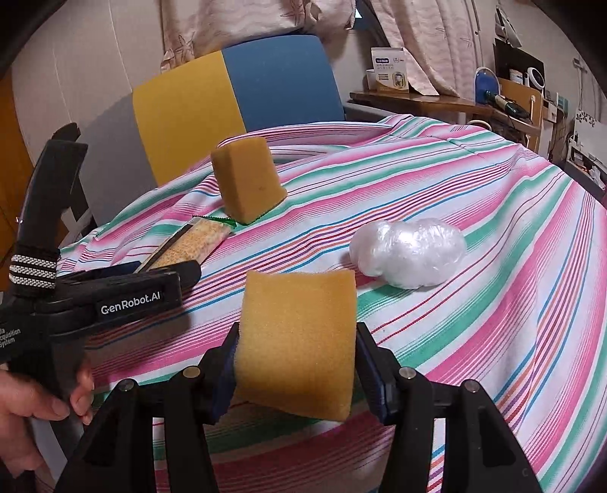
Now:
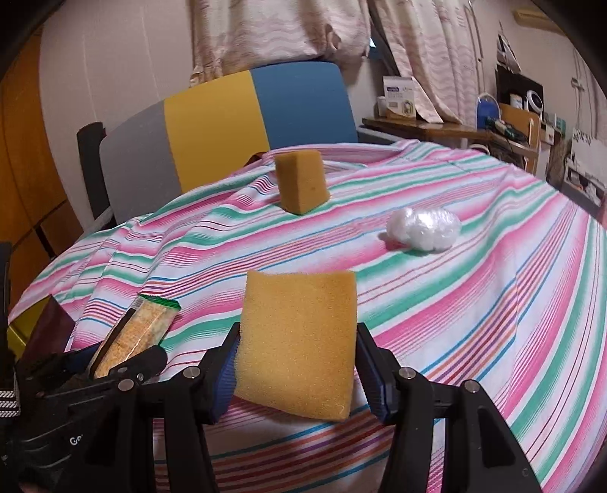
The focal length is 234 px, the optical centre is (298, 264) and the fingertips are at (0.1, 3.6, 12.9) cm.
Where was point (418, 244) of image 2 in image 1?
[394, 281]
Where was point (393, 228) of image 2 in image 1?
[359, 254]
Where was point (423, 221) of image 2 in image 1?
[405, 246]
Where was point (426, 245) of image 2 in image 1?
[409, 283]
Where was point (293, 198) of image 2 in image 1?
[235, 204]
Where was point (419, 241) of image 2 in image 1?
[396, 278]
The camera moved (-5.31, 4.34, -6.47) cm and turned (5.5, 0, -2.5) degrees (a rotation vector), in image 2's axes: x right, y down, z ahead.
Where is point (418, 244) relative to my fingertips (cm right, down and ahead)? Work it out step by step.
Same point in image 1: (394, 281)
Lens distortion: significant, but it mostly cancels in the depth
With the camera's turn undone = (394, 281) rotated by (-5.5, 0, 2.5) degrees = (394, 308)
Parallax in y = 308 − 244 = 64 px
Pixels from centre = 308 − 264 = 44 px
Depth = (focal length × move down − pixels from centre × move ahead) ÷ parallax = (234 × 4.34 − 44 × (-6.47)) ÷ 64 = (1015.56 − (-284.68)) ÷ 64 = 1300.24 ÷ 64 = 20.3 cm
Right of the camera ≈ 11.5 cm
Down from the camera ≈ -2.0 cm
From the fingertips = (right, down, depth) − fingertips = (11.5, -2.0, 20.3) − (0.1, 3.6, 12.9) = (11.4, -5.6, 7.4) cm
Between the fingers? no
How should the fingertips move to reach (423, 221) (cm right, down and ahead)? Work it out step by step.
Same point in image 1: (405, 246)
Lens distortion: too large to triangulate
Depth by eye ≈ 19.0 cm
Right of the camera ≈ 11.6 cm
Down from the camera ≈ -4.0 cm
From the fingertips = (right, down, depth) − fingertips = (11.6, -4.0, 19.0) − (0.1, 3.6, 12.9) = (11.5, -7.6, 6.1) cm
Between the fingers? no
